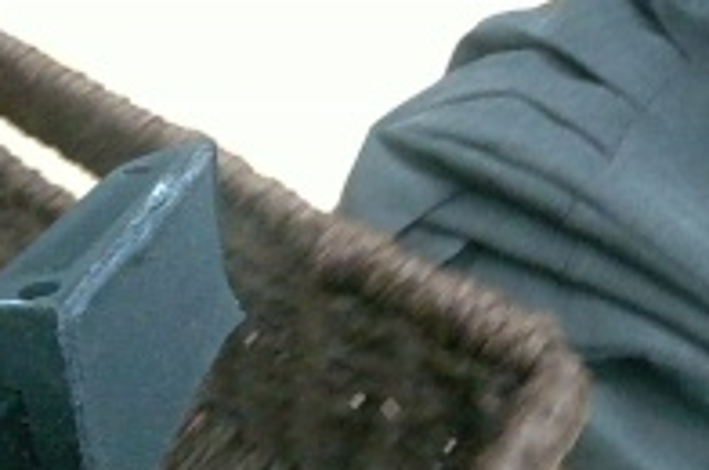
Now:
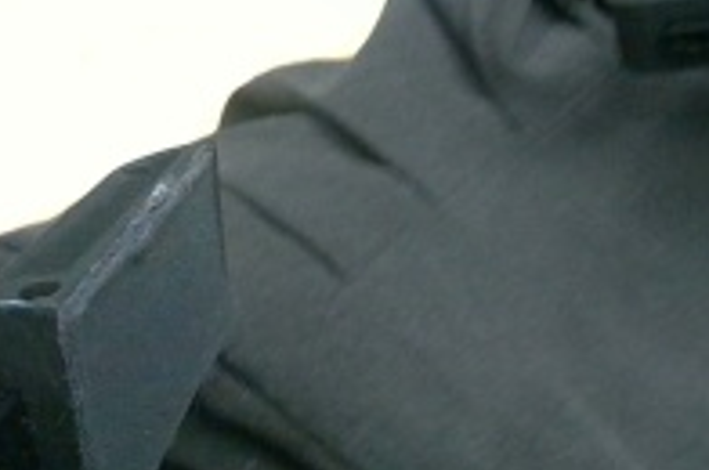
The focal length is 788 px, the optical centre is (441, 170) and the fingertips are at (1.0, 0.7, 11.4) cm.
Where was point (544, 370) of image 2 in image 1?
out of view
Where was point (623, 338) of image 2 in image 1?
out of view
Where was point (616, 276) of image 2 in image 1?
out of view
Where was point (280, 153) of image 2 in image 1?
[532, 75]
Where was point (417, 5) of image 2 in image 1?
out of view
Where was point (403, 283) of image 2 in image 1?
[642, 160]
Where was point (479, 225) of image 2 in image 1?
[673, 125]
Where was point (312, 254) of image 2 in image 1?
[587, 139]
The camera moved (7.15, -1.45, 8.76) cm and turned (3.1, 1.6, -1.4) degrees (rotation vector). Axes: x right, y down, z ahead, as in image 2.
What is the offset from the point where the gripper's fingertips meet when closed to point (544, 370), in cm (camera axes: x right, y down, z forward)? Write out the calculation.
Match in image 1: out of view, so can't triangulate
Depth by eye ≈ 19.0 cm
Right of the camera = (x − centre x) × depth ÷ focal length = (544 − 441) × 19.0 ÷ 788 = 2.5 cm
Down from the camera = (y − centre y) × depth ÷ focal length = (370 − 170) × 19.0 ÷ 788 = 4.8 cm
Offset = (right, down, depth) − fingertips = (2.5, 4.8, 19.0) − (1.0, 0.7, 11.4) = (1.5, 4.1, 7.6) cm
Between the fingers? no
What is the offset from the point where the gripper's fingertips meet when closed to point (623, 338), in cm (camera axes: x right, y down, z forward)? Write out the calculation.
Match in image 1: out of view, so can't triangulate
Depth by eye ≈ 20.6 cm
Right of the camera = (x − centre x) × depth ÷ focal length = (623 − 441) × 20.6 ÷ 788 = 4.8 cm
Down from the camera = (y − centre y) × depth ÷ focal length = (338 − 170) × 20.6 ÷ 788 = 4.4 cm
Offset = (right, down, depth) − fingertips = (4.8, 4.4, 20.6) − (1.0, 0.7, 11.4) = (3.8, 3.7, 9.2) cm
Between the fingers? no
